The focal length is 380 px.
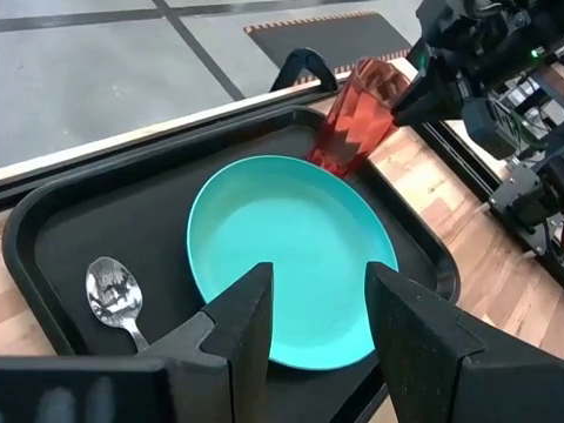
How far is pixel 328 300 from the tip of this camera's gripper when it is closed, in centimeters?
33.1

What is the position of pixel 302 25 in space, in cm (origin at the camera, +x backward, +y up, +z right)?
(-247.6, 121.3, 13.5)

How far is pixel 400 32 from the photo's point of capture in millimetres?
3037

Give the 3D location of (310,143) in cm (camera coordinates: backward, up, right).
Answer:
(-57.0, 10.1, 4.3)

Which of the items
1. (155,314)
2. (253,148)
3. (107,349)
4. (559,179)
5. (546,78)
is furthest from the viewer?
(546,78)

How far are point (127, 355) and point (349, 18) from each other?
300.2 cm

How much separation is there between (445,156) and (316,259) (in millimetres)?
391

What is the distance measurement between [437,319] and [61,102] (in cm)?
165.3

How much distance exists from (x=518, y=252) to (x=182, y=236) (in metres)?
0.567

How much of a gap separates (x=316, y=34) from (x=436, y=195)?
2161 millimetres

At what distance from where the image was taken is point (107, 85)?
156.0cm

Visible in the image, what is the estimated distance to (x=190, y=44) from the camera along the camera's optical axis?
1.920 m

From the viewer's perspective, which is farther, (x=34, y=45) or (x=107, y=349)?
(x=34, y=45)

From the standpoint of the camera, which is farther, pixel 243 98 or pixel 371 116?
pixel 243 98

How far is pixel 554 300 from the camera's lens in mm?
608

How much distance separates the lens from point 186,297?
368 mm

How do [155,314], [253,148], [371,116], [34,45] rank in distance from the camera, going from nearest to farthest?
[155,314]
[371,116]
[253,148]
[34,45]

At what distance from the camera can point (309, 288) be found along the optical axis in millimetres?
427

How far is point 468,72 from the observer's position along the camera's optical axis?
0.338 metres

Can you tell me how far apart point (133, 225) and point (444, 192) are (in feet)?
1.663

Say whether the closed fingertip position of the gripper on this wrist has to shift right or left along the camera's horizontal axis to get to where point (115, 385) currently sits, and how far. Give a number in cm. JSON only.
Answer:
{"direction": "left", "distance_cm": 2.8}

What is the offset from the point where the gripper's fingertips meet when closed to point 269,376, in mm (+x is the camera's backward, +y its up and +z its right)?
(-250, -137, -24)

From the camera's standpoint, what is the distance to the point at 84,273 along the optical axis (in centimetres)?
34.1

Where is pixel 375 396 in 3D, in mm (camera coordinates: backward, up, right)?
(-379, -187, 94)

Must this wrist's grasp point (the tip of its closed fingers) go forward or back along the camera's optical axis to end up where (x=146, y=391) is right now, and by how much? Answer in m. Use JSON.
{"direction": "back", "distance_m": 0.073}

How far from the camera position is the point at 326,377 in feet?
1.251

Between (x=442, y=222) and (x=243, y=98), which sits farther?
(x=243, y=98)
